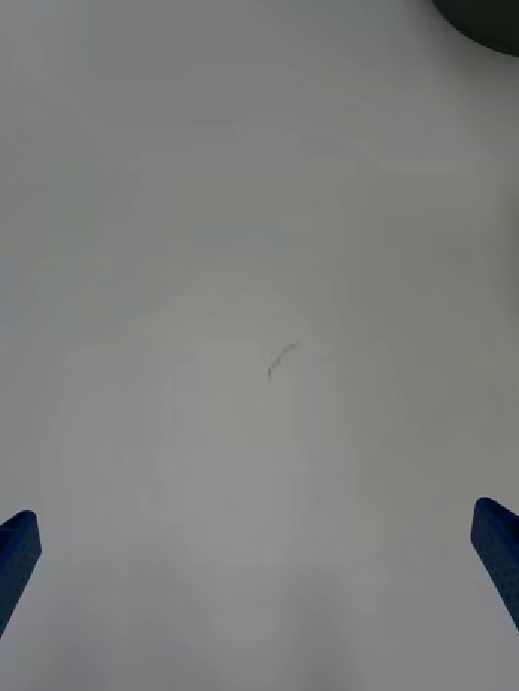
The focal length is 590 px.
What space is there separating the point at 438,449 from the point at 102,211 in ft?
0.847

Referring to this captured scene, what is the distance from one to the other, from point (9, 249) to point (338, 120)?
0.252 meters

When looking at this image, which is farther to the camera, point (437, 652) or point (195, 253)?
point (195, 253)

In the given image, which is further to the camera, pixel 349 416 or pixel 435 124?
pixel 435 124

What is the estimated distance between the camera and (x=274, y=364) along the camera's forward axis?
35.6 centimetres

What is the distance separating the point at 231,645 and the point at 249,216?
0.259m

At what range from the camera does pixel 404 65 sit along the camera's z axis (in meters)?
0.475

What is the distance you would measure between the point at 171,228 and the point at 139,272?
0.039 meters

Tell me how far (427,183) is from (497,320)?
0.374 ft

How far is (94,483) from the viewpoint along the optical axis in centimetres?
31.4

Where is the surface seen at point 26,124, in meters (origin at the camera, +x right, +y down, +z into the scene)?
(-0.160, -0.151, 0.402)

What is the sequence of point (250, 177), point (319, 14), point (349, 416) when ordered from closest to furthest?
point (349, 416) < point (250, 177) < point (319, 14)

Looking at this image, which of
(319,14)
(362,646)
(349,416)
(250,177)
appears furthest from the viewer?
(319,14)

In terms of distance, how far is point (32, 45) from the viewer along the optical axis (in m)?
0.429

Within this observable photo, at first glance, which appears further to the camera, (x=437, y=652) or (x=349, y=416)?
(x=349, y=416)

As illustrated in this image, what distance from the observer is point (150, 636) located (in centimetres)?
28.8

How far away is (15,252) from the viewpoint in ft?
1.190

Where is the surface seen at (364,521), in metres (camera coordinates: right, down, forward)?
(0.058, 0.098, 0.326)

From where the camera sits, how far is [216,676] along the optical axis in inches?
11.21

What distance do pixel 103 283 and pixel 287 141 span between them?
0.171 meters

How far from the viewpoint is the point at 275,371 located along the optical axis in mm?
355

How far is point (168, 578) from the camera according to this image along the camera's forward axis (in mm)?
300

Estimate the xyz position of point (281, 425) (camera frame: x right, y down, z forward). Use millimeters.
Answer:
(13, 46, 342)
